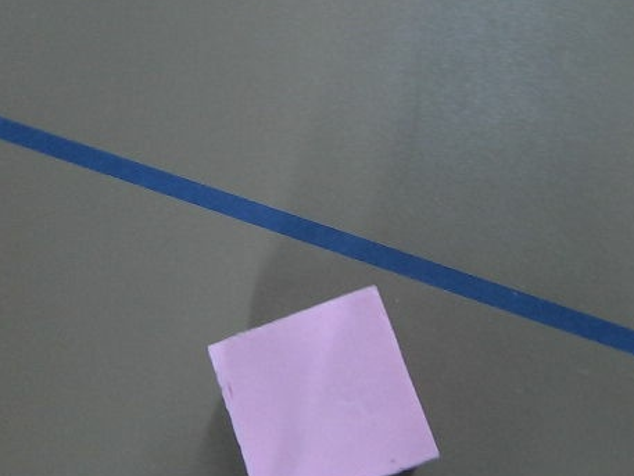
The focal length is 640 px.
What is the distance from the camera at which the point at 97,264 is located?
29.2 centimetres

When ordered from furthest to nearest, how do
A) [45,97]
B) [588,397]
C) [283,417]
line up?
[45,97]
[588,397]
[283,417]

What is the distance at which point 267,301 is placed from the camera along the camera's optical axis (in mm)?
282

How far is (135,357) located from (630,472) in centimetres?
21.6

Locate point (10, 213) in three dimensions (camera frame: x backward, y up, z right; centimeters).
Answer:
(-30.0, 1.1, -13.8)

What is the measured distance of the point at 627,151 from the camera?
0.915 ft

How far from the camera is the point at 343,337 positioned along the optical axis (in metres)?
0.217

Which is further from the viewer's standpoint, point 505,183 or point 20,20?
point 20,20

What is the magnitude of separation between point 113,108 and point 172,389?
131mm

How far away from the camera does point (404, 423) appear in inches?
8.23

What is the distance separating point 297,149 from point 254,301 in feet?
0.235

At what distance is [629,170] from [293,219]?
152 millimetres

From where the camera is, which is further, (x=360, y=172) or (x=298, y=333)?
(x=360, y=172)

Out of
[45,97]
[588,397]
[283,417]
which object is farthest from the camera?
[45,97]

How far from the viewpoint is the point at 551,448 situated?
25.9 cm

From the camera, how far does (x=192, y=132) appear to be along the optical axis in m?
0.299

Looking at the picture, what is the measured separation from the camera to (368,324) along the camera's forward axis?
218mm

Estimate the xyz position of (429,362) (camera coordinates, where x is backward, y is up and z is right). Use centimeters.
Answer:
(-27.0, -5.4, 4.8)

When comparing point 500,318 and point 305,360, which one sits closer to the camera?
point 305,360

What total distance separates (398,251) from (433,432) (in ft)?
0.258

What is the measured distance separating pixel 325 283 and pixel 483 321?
7.1cm

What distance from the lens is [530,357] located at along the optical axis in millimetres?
267

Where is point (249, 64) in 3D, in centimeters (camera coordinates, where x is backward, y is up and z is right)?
(-30.3, 8.0, -3.1)
